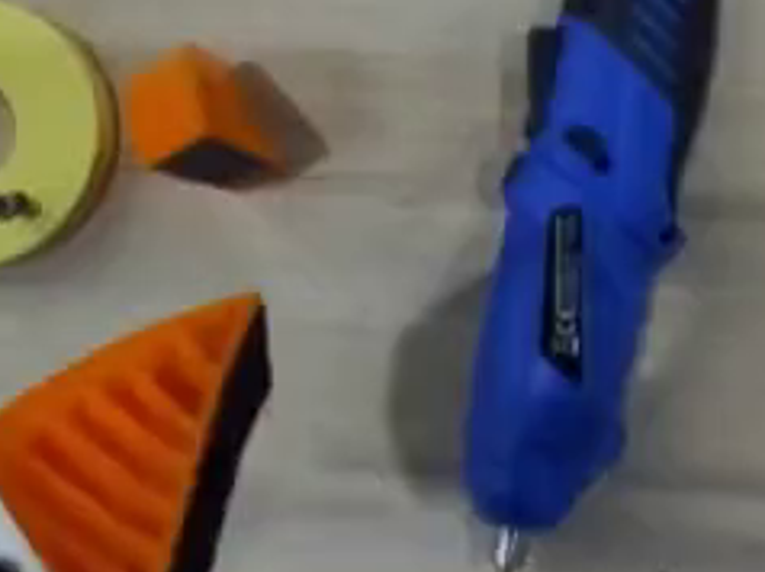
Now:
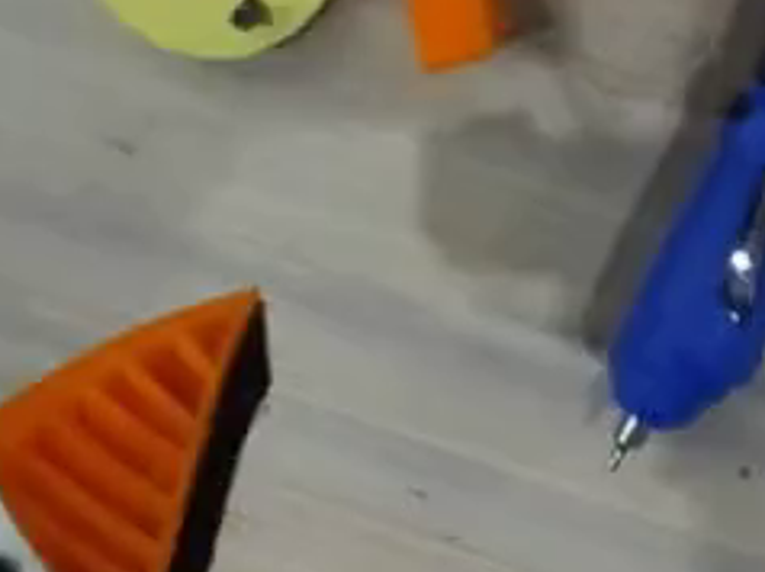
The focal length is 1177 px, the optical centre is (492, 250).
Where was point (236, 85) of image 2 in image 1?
[20, 298]
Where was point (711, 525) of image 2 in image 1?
out of view
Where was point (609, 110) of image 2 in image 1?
[406, 223]
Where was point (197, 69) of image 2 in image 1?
out of view
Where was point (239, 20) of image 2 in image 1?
out of view
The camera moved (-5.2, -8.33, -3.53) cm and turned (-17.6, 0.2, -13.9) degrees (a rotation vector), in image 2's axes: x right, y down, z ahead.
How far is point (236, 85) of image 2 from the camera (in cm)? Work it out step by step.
Match in image 1: (20, 298)
Lens distortion: small
With the camera's turn undone = (20, 298) rotated by (17.6, -0.2, 13.9) degrees = (39, -192)
Parallax in y = -192 - 85 = -277 px
Pixels from centre = -192 - 250 = -442 px
Depth = (focal length * move down - pixels from centre * move ahead) / parallax = (1177 * (-8.33) - (-442) * (-3.53)) / (-277) = (-9804.41 - 1560.26) / (-277) = -11364.67 / (-277) = 41.0 cm
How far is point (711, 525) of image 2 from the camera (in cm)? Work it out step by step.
Match in image 1: out of view, so can't triangulate
Estimated depth ~ 44.2 cm
